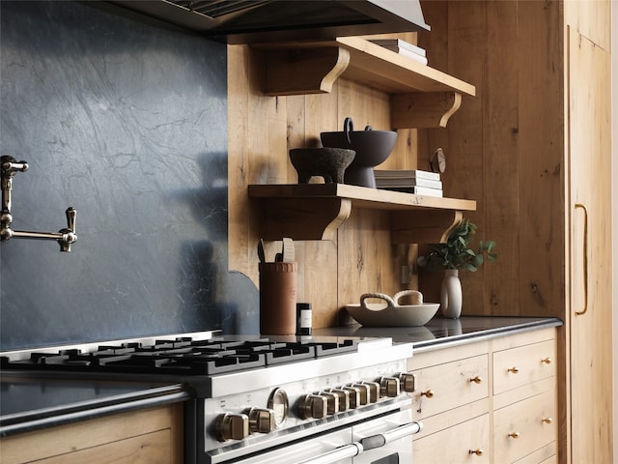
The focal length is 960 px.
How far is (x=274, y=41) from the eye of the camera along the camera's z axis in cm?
277

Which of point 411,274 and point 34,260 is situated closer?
point 34,260

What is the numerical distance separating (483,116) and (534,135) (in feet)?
0.75

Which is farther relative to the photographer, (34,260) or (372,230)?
(372,230)

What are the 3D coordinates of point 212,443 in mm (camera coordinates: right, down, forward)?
(-163, 359, 1638)

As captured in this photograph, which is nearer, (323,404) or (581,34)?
(323,404)

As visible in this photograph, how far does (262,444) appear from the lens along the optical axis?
1.76m

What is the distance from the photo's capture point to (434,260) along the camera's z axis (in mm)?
3812

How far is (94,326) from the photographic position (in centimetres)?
221

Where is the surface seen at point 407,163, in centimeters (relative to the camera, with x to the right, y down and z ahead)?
(40, -28, 394)

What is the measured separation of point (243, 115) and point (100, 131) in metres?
0.65

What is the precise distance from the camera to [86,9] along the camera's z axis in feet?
7.31

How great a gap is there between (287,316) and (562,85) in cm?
178

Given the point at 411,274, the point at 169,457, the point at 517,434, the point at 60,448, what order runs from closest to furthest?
the point at 60,448, the point at 169,457, the point at 517,434, the point at 411,274

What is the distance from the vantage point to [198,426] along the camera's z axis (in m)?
1.62

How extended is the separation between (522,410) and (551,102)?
1.26 metres

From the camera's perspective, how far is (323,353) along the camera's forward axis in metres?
2.05

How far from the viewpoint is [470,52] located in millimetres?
3975

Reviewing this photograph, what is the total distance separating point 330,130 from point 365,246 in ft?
1.54

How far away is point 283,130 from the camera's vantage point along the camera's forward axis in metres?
3.03

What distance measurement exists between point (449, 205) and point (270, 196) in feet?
3.01

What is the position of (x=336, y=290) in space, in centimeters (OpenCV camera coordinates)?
(9, 20, 329)

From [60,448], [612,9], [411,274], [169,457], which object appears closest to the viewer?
[60,448]
